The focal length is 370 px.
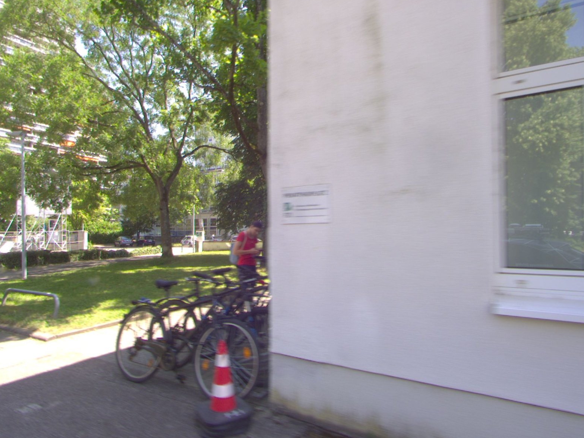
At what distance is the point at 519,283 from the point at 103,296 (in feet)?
25.4

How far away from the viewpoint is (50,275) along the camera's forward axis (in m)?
12.1

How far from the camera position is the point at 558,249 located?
281 cm

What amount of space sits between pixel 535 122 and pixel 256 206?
15.8m

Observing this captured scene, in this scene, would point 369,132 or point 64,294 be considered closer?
point 369,132

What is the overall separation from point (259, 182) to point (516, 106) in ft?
59.0

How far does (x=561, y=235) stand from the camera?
2810mm

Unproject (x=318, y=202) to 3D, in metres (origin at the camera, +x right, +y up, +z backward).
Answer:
(0.19, 0.12, -2.81)

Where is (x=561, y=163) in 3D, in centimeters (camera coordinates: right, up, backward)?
(201, 39, -283)

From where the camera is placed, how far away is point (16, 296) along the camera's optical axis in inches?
298

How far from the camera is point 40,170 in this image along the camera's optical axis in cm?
1498

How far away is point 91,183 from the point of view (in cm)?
1908

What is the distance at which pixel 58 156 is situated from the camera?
49.5 feet

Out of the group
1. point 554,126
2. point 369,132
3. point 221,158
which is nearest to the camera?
point 369,132

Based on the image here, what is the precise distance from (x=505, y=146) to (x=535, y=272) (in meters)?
1.01

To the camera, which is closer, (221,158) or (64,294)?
(64,294)

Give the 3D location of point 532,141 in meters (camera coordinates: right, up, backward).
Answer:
(1.85, 0.58, -2.92)

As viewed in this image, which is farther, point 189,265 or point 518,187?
point 189,265

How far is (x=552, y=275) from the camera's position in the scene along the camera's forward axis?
2713mm

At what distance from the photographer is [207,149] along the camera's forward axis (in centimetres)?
2111

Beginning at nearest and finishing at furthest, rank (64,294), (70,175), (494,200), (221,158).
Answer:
(494,200), (64,294), (70,175), (221,158)

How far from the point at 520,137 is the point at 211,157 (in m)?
23.4

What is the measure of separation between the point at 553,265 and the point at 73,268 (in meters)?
16.5
